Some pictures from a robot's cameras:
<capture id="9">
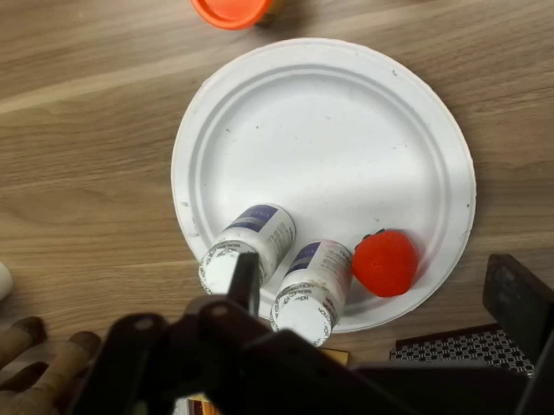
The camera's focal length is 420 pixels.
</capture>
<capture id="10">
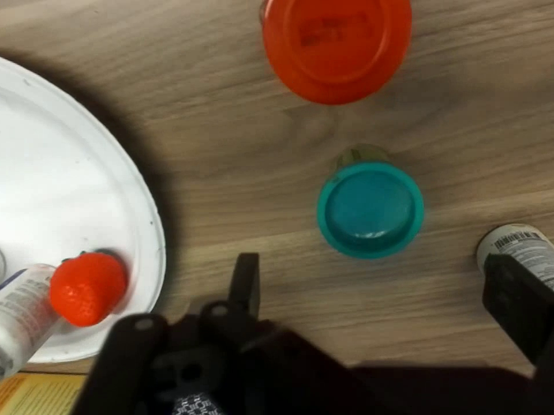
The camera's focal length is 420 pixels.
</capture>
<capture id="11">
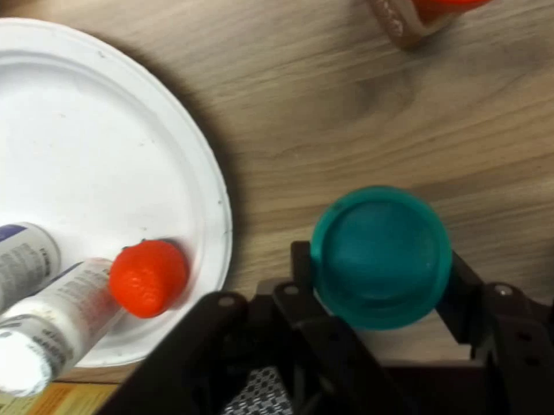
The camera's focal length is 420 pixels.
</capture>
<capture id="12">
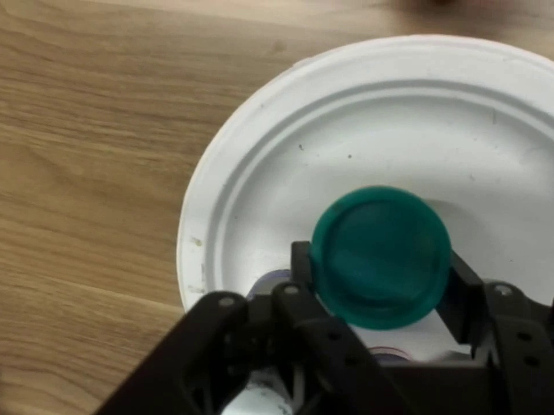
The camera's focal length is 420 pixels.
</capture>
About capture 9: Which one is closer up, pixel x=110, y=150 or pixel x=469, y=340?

pixel x=469, y=340

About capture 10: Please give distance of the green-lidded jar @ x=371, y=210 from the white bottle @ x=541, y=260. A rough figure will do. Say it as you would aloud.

nine centimetres

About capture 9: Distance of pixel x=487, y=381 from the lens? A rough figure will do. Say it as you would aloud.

nine centimetres

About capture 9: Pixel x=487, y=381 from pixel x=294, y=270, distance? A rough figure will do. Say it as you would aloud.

twenty centimetres

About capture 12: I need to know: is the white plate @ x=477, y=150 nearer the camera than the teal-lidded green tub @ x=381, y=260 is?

no

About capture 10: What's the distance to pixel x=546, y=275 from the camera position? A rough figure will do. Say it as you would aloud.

twenty centimetres

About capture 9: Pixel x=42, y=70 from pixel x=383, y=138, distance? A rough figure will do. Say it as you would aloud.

twenty-eight centimetres

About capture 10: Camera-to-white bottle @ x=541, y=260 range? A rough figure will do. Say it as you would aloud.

twenty-one centimetres

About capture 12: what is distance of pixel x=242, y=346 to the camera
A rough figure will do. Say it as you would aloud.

eleven centimetres

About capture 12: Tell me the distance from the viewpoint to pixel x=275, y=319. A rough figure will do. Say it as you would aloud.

twelve centimetres

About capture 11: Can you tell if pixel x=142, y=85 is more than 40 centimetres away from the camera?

no

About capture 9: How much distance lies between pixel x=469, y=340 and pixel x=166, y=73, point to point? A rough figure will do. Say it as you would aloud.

thirty centimetres

